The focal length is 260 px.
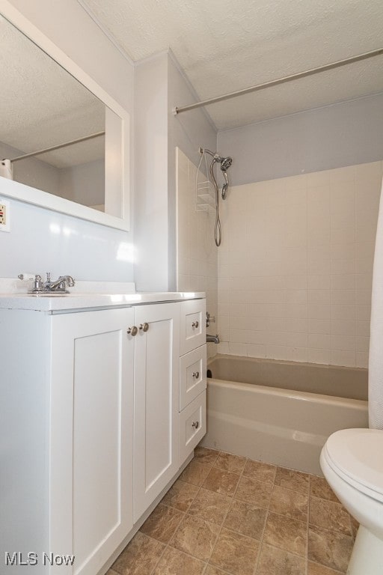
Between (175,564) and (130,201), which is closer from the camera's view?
(175,564)

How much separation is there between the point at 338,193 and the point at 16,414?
235cm

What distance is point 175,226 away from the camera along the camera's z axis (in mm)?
1675

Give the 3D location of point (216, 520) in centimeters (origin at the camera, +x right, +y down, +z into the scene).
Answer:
(11, 100, 114)

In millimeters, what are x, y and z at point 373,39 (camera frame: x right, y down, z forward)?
(1054, -1435, 1531)

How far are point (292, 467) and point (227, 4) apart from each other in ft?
8.06

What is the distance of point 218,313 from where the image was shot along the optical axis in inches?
95.2

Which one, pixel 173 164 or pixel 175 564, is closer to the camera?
pixel 175 564

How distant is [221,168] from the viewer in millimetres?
2346

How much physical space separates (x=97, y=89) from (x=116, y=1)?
404mm

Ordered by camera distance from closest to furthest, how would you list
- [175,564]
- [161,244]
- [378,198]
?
1. [175,564]
2. [161,244]
3. [378,198]

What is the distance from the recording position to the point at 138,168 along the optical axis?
1658mm

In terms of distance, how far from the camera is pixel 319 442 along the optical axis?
143cm

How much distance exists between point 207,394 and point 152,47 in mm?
2112

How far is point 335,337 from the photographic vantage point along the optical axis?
6.66 ft

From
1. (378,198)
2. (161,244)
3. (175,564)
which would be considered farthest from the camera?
(378,198)

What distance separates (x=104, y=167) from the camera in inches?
56.5

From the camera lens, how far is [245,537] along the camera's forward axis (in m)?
1.06

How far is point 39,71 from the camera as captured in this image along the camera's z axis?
1.11 m

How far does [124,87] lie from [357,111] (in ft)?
5.68

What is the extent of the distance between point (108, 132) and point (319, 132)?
1673 mm

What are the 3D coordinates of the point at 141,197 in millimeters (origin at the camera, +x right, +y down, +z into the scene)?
(-310, -561, 1648)
